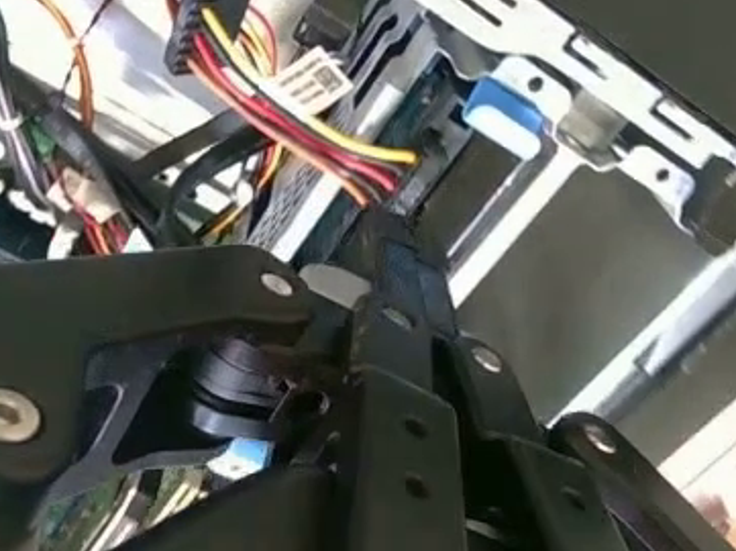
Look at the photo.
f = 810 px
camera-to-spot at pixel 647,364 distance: 0.19 m
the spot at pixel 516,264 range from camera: 0.31 m
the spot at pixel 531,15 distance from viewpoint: 0.15 m
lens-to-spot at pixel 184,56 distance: 0.18 m
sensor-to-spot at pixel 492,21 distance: 0.15 m
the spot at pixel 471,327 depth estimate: 0.32 m
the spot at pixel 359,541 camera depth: 0.07 m
